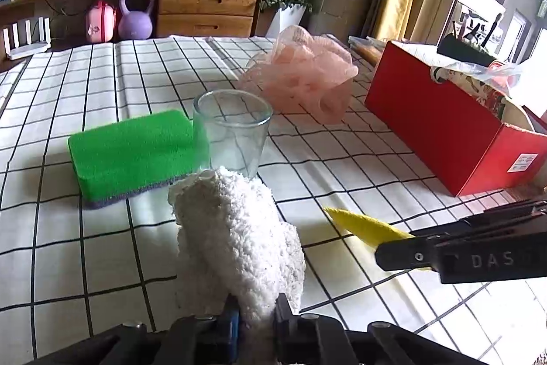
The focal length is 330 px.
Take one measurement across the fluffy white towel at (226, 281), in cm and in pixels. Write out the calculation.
Physical span ~ 6.1 cm
Edges: (177, 287), (304, 274)
Apparent span = sqrt((304 - 177)**2 + (287 - 274)**2) = 128 px
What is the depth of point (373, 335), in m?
0.084
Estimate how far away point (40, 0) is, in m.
1.001
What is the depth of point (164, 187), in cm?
25.1
